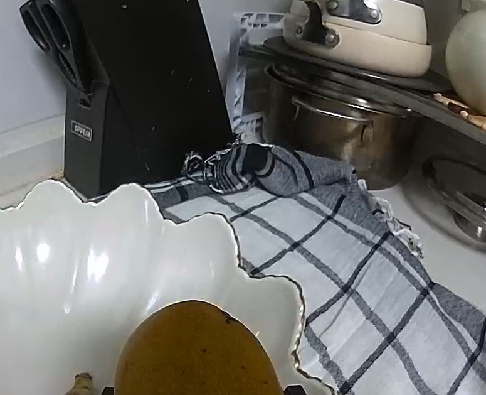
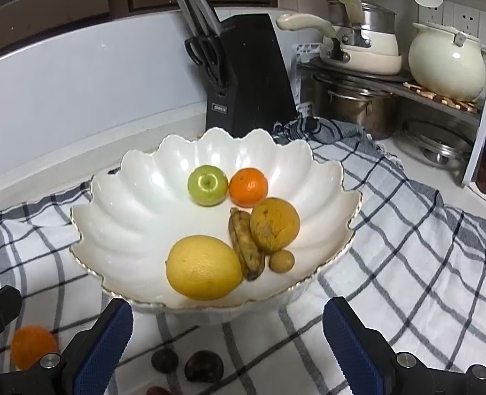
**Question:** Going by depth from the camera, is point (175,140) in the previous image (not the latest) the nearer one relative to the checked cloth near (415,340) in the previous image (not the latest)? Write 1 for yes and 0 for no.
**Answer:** 0

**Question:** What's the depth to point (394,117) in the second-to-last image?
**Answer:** ~38.7 cm.

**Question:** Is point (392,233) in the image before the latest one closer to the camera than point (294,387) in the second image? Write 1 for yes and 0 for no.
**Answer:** 0

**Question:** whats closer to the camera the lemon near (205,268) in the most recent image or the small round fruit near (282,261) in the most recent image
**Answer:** The lemon.

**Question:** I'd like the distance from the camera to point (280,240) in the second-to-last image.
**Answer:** ~32.7 cm.

